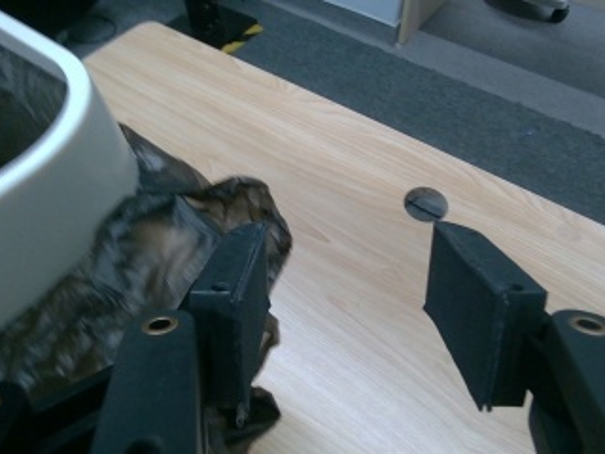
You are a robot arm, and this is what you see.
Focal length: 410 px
i need the depth for the white bin located at [0, 178]
(in centimetres) Digits only. 9.6
i need the depth for point [396, 297]
(in centimetres) Digits only. 40.0
i need the depth for point [450, 101]
(in centimetres) Digits only. 142.8
i need the depth for point [51, 110]
(in centimetres) Digits only. 13.5
i need the depth for point [0, 76]
(in centimetres) Digits only. 14.6
i need the depth for point [148, 350]
(in centimetres) Digits only. 6.2
